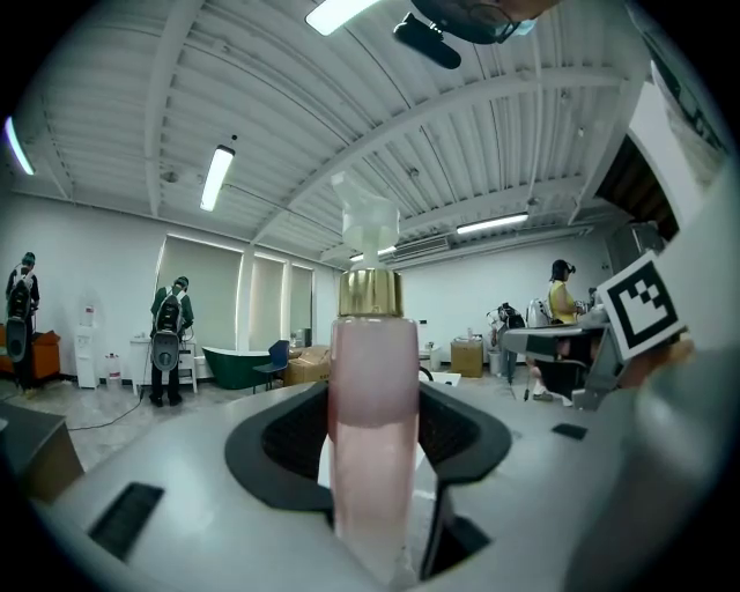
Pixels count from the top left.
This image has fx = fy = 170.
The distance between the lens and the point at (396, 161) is 182.2 centimetres.
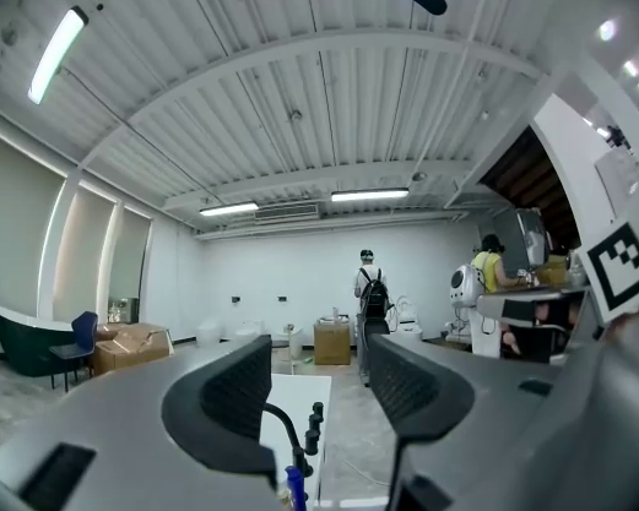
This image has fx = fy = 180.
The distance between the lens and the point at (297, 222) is 372.2 centimetres.
